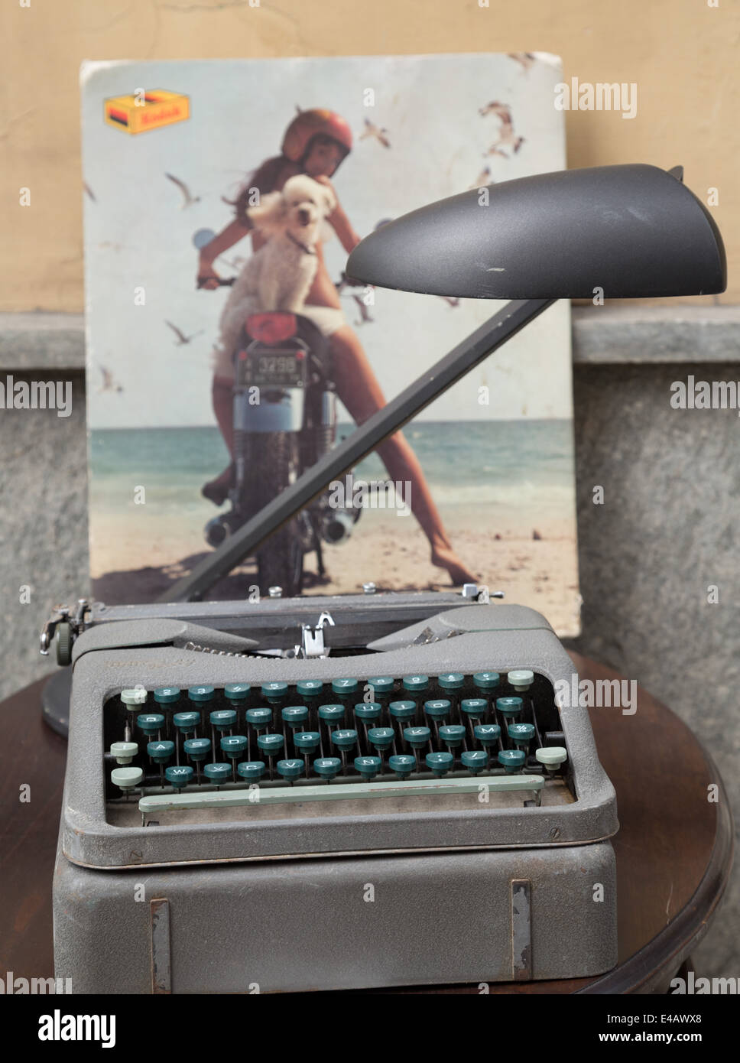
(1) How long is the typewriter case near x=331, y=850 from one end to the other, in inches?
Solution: 11.2
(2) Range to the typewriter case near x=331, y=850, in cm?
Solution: 85.4
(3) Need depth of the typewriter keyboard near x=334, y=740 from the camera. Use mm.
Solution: 891
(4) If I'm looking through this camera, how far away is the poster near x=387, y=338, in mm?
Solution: 1340
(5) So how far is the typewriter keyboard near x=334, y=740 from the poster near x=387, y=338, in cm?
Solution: 52.4
